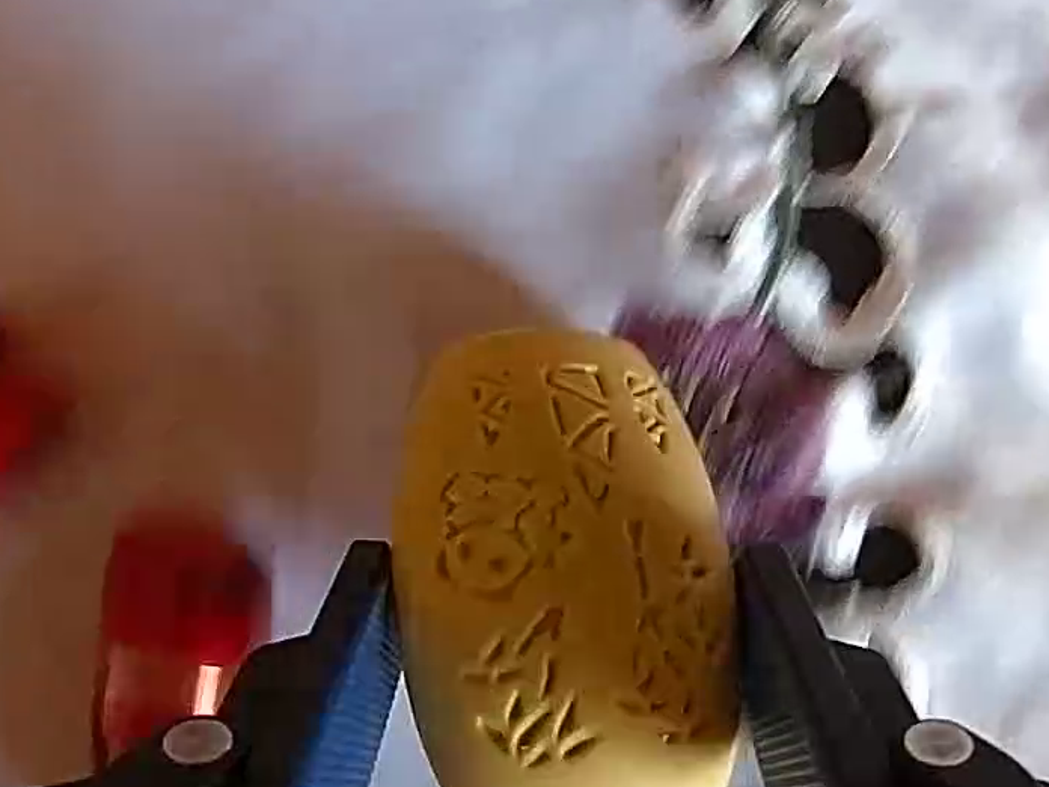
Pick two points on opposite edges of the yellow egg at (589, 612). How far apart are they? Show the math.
Real span ≈ 3.9 cm
Endpoints: (400, 621), (732, 606)
Span in the image = √((732 - 400)² + (621 - 606)²) = 332 px
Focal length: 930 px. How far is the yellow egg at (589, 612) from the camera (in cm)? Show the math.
Depth = focal length × real span / span in the image = 930 × 3.9 / 332 = 10.9 cm
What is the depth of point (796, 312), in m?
0.151
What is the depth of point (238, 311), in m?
0.151
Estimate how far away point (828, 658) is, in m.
0.092
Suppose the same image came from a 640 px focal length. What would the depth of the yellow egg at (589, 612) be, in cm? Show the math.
Depth = focal length × real span / span in the image = 640 × 3.9 / 332 = 7.5 cm
